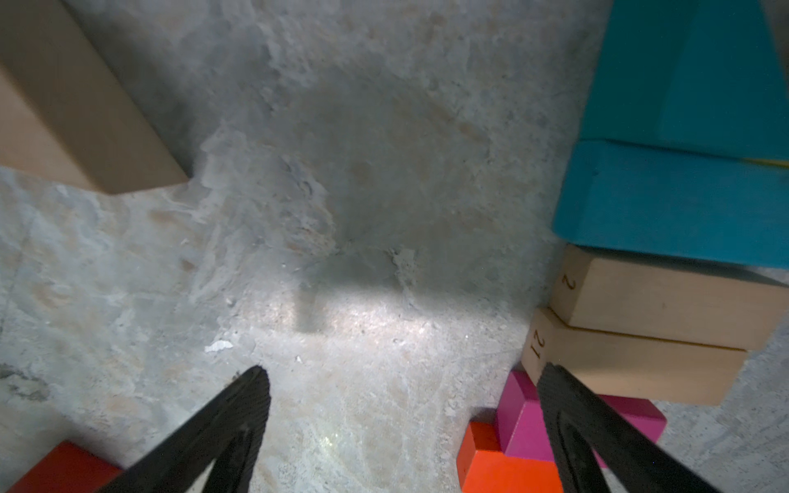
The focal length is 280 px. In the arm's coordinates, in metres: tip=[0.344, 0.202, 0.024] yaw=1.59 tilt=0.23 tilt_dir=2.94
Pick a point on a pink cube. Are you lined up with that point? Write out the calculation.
Pink cube: at (522, 434)
Where the gripper would land: (400, 359)
Error right in the image ≈ 0.050 m
Error up in the image ≈ -0.025 m
Image right, in the arm's axes = (cos(yaw), sin(yaw)) = (cos(1.59), sin(1.59)) = (-0.019, 1.000)
Image up, in the arm's axes = (-sin(yaw), cos(yaw)) = (-1.000, -0.019)
Move = error right × image right + error up × image up = 0.050 × (-0.019, 1.000) + (-0.025) × (-1.000, -0.019) = (0.024, 0.050) m
New position = tip + move = (0.344, 0.202) + (0.024, 0.050) = (0.368, 0.252) m
Length of the move = √(0.024² + 0.050²) = 0.055 m
Lined up (within 0.02 m)? 0.055 ≥ 0.02, so no
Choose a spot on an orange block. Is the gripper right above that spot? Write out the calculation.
Orange block: at (489, 471)
Where the gripper would land: (400, 359)
Error right in the image ≈ 0.038 m
Error up in the image ≈ -0.046 m
Image right, in the arm's axes = (cos(yaw), sin(yaw)) = (cos(1.59), sin(1.59)) = (-0.019, 1.000)
Image up, in the arm's axes = (-sin(yaw), cos(yaw)) = (-1.000, -0.019)
Move = error right × image right + error up × image up = 0.038 × (-0.019, 1.000) + (-0.046) × (-1.000, -0.019) = (0.045, 0.039) m
New position = tip + move = (0.344, 0.202) + (0.045, 0.039) = (0.389, 0.241) m
Length of the move = √(0.045² + 0.039²) = 0.060 m
Lined up (within 0.02 m)? 0.060 ≥ 0.02, so no
